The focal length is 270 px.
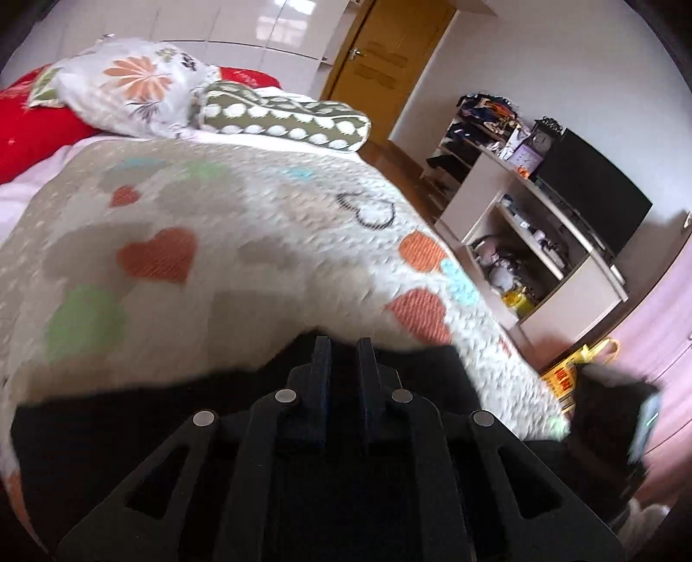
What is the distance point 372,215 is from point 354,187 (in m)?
0.095

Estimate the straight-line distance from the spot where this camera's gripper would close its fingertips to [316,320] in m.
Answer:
0.120

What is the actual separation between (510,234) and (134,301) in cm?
178.6

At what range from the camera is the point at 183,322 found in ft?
0.637

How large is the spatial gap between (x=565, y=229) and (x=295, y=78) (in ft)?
7.067

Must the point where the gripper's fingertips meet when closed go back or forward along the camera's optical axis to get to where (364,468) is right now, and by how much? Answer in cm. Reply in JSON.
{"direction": "forward", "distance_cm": 2.3}

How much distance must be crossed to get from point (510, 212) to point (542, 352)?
79.6 cm

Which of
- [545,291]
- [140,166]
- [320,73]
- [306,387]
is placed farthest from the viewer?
[320,73]

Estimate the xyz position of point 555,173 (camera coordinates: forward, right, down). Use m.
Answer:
(1.206, 1.384, -0.708)

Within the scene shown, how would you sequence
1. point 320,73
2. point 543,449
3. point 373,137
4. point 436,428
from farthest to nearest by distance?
point 373,137 > point 320,73 > point 543,449 > point 436,428

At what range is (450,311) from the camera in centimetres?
33.0

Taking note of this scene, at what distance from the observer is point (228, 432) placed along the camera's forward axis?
0.212ft

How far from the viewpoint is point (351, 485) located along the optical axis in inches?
5.56

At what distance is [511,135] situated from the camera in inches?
52.77

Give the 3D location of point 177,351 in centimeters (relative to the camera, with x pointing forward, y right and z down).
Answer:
(17.6, -13.0, 5.4)

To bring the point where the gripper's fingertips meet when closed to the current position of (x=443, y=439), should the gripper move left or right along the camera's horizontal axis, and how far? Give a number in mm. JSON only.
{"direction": "right", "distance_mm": 27}

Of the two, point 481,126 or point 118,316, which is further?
point 481,126

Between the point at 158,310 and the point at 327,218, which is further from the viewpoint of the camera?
the point at 327,218

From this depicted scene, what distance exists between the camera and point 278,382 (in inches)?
7.11

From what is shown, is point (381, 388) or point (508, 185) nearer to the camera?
point (381, 388)

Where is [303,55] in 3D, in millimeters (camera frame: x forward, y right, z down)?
(1385, -284, -1637)

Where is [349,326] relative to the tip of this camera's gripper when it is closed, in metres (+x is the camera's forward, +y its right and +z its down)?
(0.129, 0.007, 0.008)

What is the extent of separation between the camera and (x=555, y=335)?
102.2 centimetres

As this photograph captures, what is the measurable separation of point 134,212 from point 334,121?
0.469 meters

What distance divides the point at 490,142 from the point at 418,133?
1.159 meters

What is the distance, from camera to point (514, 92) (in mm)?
1390

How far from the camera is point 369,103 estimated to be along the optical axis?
241.1cm
